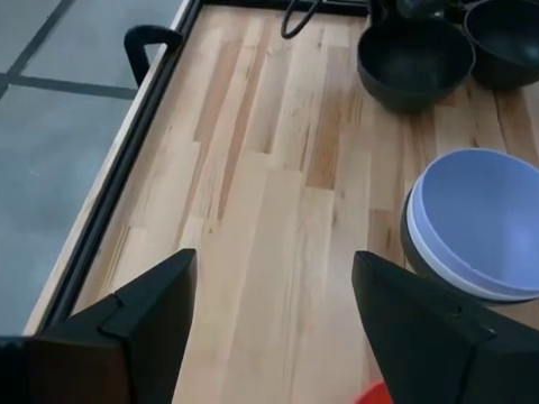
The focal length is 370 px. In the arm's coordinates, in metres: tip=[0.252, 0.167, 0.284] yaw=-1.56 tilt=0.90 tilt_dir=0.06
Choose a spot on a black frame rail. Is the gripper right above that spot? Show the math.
Black frame rail: pixel (84, 250)
Where the gripper would land: (277, 380)
Error right in the picture ≈ -0.225 m
Error up in the picture ≈ 0.138 m
Picture right, in the arm's axes = (cos(yaw), sin(yaw)) = (cos(-1.56), sin(-1.56)) = (0.011, -1.000)
Picture up, in the arm's axes = (-sin(yaw), cos(yaw)) = (1.000, 0.011)
Move = error right × picture right + error up × picture up = -0.225 × (0.011, -1.000) + 0.138 × (1.000, 0.011) = (0.136, 0.227) m
Goal = tip + move = (0.252, 0.167) + (0.136, 0.227) = (0.388, 0.394) m
Length of the move = √(0.136² + 0.227²) = 0.265 m
Lined up (within 0.02 m)? 0.265 ≥ 0.02, so no
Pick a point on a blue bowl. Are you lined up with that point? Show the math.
Blue bowl: pixel (501, 223)
Where the gripper would land: (277, 380)
Error right in the picture ≈ 0.247 m
Error up in the picture ≈ 0.145 m
Picture right, in the arm's axes = (cos(yaw), sin(yaw)) = (cos(-1.56), sin(-1.56)) = (0.011, -1.000)
Picture up, in the arm's axes = (-sin(yaw), cos(yaw)) = (1.000, 0.011)
Move = error right × picture right + error up × picture up = 0.247 × (0.011, -1.000) + 0.145 × (1.000, 0.011) = (0.148, -0.245) m
Goal = tip + move = (0.252, 0.167) + (0.148, -0.245) = (0.400, -0.078) m
Length of the move = √(0.148² + (-0.245)²) = 0.286 m
Lined up (within 0.02 m)? 0.286 ≥ 0.02, so no
